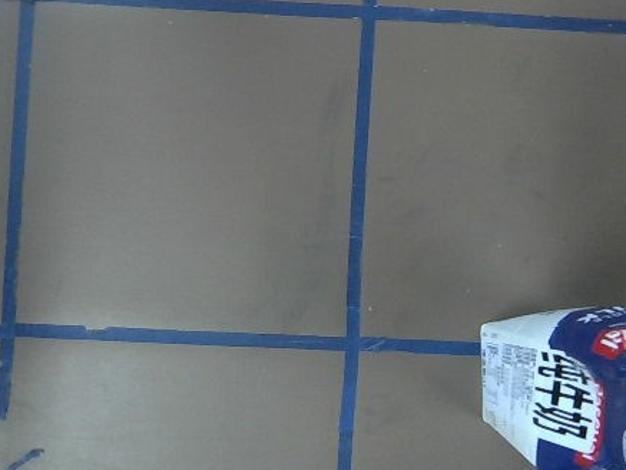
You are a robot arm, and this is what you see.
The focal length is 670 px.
Depth-wise, the spot at <367, 185> or the spot at <610, 416>: which comes first?
a) the spot at <367, 185> b) the spot at <610, 416>
b) the spot at <610, 416>
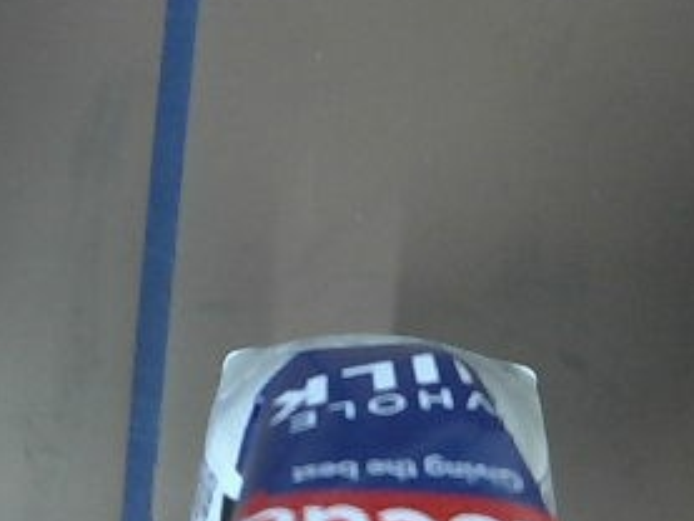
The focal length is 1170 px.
Depth-wise, the spot at <452, 432> or the spot at <574, 404>: which comes first?
a) the spot at <574, 404> b) the spot at <452, 432>
b) the spot at <452, 432>
